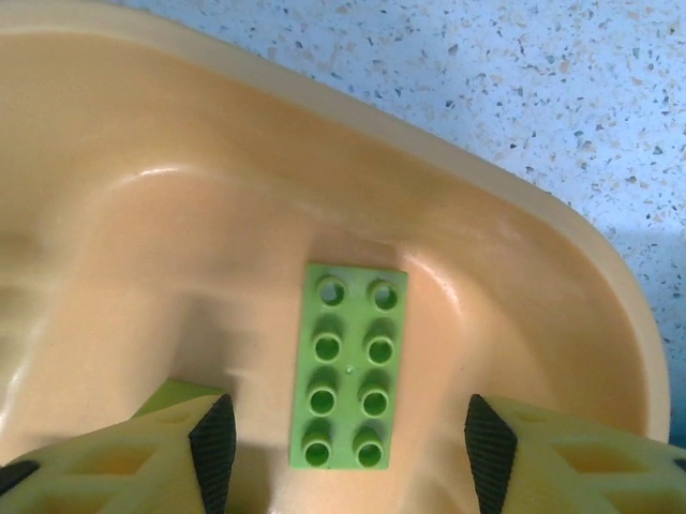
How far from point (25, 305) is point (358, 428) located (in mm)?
104

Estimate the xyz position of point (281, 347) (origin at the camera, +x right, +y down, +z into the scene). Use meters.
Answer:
(-0.020, 0.028, 0.134)

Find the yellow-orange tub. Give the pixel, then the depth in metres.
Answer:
[161,129], 0.108 metres

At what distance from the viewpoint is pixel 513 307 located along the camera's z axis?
0.124 meters

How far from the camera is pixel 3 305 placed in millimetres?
109

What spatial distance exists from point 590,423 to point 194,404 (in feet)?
0.244

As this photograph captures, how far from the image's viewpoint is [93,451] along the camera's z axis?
6.7 centimetres

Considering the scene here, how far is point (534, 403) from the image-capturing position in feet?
0.383

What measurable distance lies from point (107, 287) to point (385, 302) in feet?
0.279

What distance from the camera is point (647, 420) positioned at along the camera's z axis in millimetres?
85

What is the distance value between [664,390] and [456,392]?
0.063 metres

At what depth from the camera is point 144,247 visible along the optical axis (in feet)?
0.415

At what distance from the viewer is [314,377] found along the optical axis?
0.435 feet

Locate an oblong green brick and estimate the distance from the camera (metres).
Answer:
(348, 369), 0.134 metres

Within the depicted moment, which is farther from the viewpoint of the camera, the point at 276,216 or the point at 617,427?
the point at 276,216

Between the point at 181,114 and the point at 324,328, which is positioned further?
the point at 324,328

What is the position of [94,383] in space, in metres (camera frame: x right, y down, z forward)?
(-0.076, 0.038, 0.127)

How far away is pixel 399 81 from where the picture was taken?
138mm

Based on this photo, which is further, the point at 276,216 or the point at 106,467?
the point at 276,216
